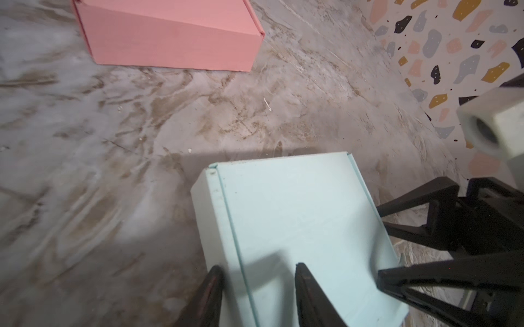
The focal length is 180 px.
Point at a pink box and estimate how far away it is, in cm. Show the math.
Location: (199, 34)
Opposite edges: (83, 35), (264, 35)
Span in the image = 264 - 83 = 181 px
Physical span ≈ 14.9 cm
Distance = focal length × physical span / span in the image = 180 × 14.9 / 181 = 14.8 cm
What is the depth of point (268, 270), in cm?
9.7
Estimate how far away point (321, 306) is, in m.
0.07
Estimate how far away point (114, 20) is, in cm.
12.9
